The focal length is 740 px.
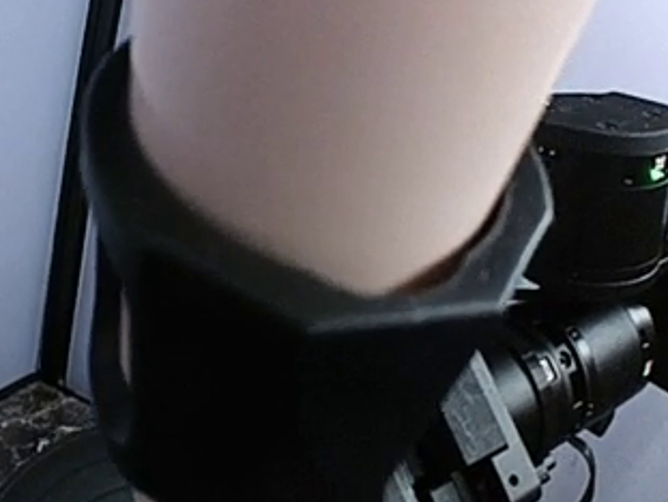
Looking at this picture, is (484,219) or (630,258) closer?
(484,219)

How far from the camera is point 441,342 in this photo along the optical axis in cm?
5.3

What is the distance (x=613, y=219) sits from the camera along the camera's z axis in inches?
9.23

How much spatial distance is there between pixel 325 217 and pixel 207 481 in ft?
0.108

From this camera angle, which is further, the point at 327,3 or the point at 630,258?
the point at 630,258

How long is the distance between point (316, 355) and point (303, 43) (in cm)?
2.1

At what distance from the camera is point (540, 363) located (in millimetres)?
242

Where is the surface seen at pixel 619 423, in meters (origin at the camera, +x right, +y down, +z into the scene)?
(0.321, 0.191, 0.770)

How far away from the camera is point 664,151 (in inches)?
9.03

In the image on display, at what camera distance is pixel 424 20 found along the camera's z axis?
0.040 meters

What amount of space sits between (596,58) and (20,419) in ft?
2.441

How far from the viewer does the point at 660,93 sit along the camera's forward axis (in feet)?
2.233

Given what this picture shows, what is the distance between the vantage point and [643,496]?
2.557 feet

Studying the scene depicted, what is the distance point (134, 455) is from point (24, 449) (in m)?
0.769

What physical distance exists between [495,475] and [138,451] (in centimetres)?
15.3

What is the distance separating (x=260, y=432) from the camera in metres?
0.058

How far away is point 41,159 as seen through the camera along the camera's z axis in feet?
2.685

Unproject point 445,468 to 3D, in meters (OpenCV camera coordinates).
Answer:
(0.034, 0.063, 0.210)

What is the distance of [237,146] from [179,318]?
14mm

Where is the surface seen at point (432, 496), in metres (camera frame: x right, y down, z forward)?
(0.030, 0.070, 0.205)
